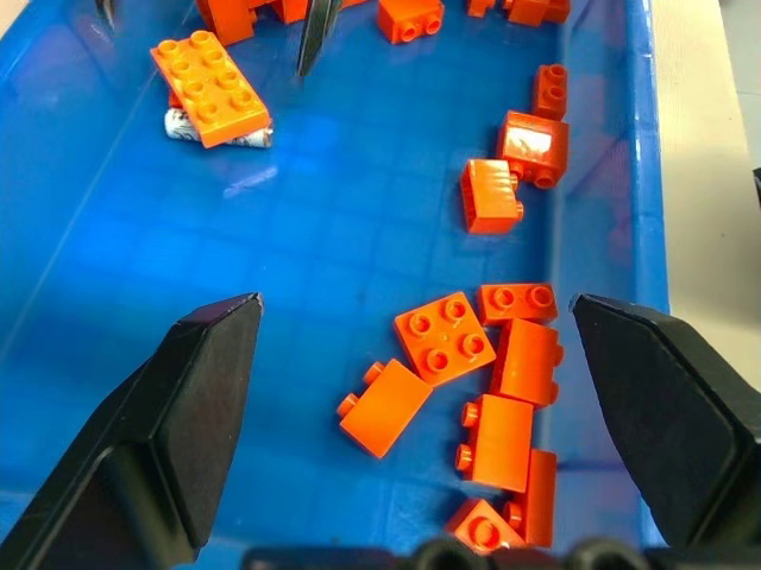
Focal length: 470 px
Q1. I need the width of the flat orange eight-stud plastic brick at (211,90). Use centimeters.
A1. 2.9

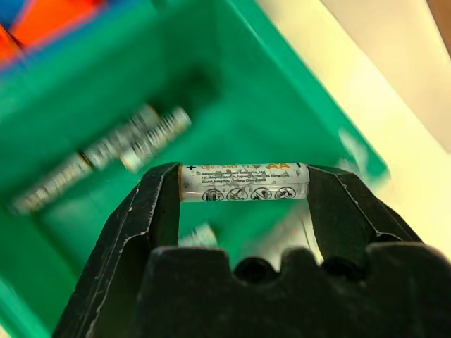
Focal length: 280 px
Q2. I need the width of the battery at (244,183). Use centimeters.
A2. 1.3

